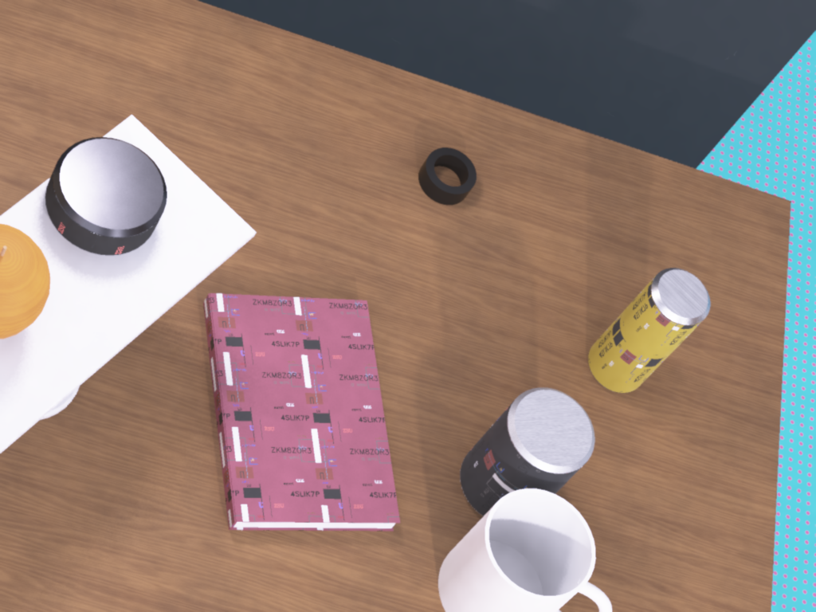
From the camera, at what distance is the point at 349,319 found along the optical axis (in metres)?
1.889

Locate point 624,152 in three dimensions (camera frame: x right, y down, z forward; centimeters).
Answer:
(19.8, -14.0, 210.1)

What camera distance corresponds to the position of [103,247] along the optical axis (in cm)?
166.9

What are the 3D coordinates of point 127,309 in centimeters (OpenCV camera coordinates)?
(-20.4, 0.3, 166.9)

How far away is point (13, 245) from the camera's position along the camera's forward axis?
1575 millimetres

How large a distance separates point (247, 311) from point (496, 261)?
0.249 m

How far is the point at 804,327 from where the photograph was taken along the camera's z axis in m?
2.979

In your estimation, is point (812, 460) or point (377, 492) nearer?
point (377, 492)

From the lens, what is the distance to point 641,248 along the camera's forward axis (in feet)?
6.741

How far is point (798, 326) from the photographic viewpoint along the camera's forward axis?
2977 mm

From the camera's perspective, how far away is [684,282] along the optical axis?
1.878m

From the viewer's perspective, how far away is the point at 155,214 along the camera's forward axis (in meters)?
1.674

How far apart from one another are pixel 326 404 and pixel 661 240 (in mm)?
395

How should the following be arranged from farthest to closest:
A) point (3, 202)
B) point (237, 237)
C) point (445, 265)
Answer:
point (445, 265) → point (3, 202) → point (237, 237)

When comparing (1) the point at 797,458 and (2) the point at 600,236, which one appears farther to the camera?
(1) the point at 797,458

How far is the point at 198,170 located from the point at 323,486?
0.994 ft

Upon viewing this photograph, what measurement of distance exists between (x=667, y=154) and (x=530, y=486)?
0.731m
